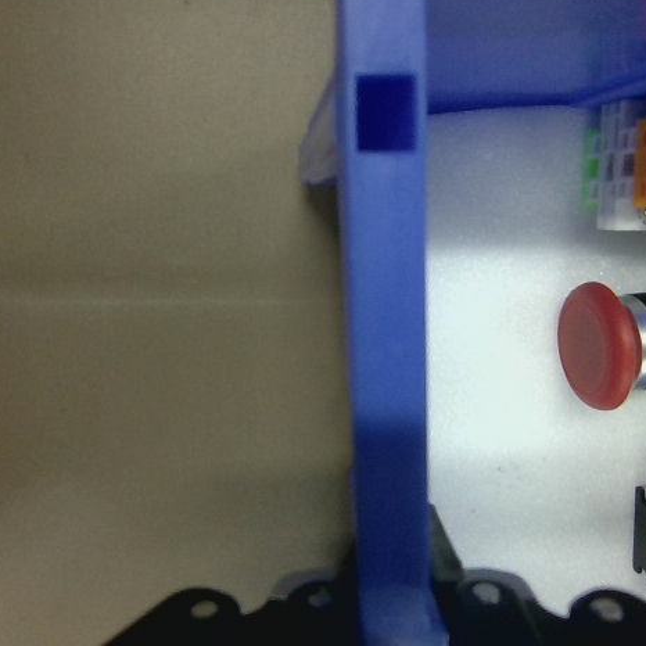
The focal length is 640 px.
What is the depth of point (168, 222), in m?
0.23
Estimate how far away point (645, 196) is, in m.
0.21
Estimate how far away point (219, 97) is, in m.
0.22
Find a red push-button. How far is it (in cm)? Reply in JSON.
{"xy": [609, 345], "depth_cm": 21.6}
